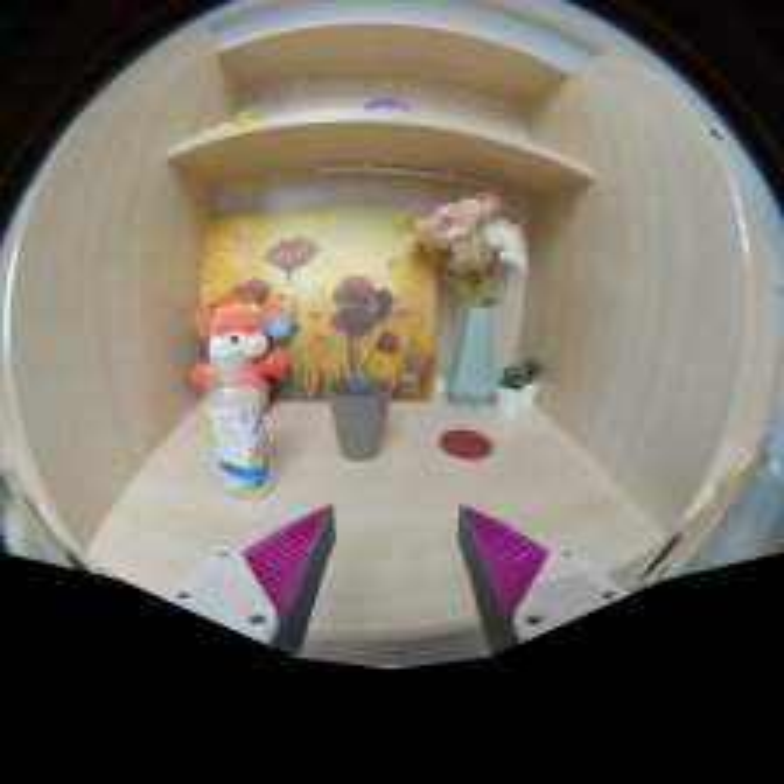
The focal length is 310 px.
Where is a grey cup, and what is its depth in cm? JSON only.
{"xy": [362, 421], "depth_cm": 39.6}
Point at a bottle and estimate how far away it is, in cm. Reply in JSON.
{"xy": [239, 435], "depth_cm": 29.8}
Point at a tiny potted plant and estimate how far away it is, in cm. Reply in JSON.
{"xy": [519, 379], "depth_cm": 57.5}
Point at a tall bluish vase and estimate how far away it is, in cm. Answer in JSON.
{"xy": [474, 348], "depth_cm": 56.0}
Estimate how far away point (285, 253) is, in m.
0.55
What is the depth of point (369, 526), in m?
0.32
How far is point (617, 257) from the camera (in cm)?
35.1
